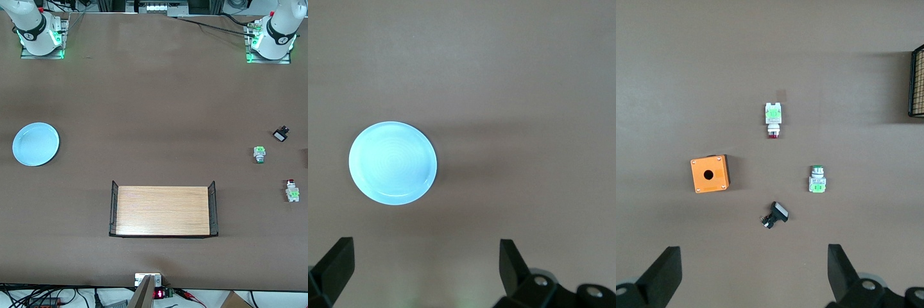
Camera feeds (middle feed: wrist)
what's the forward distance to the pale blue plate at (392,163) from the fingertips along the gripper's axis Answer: About 37.9cm.
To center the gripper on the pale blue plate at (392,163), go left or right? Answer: Left.
